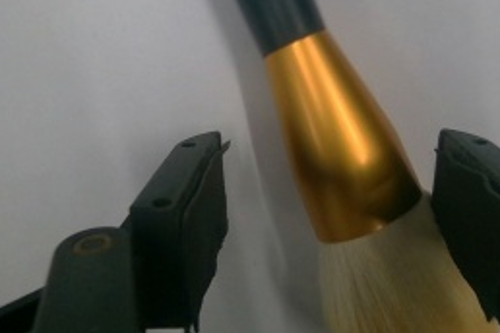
After mirroring the image left-to-right, is the gold ferrule on the right or left side?
left
Relative to the gold ferrule, is steering to the right a move toward or away from it?
toward
